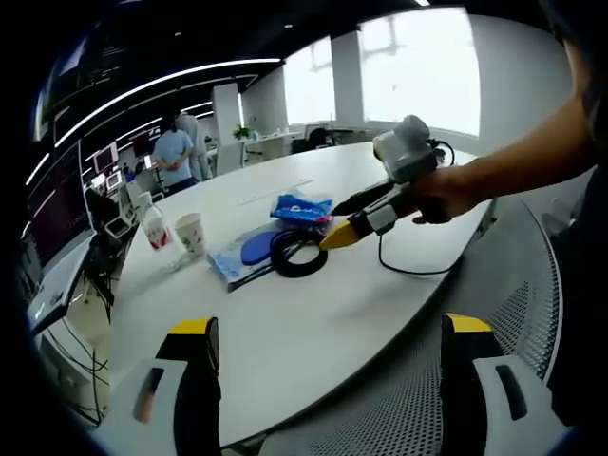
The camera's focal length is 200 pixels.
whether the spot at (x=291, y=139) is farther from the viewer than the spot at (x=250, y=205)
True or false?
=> true
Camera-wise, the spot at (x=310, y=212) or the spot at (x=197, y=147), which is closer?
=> the spot at (x=310, y=212)
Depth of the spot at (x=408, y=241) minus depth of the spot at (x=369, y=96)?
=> I'd say -213.1 cm.
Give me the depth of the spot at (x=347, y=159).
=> 104.5 cm from the camera.
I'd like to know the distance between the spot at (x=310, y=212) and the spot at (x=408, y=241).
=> I get 21.9 cm.
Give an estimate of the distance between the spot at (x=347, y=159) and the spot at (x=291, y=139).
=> I get 271.5 cm.
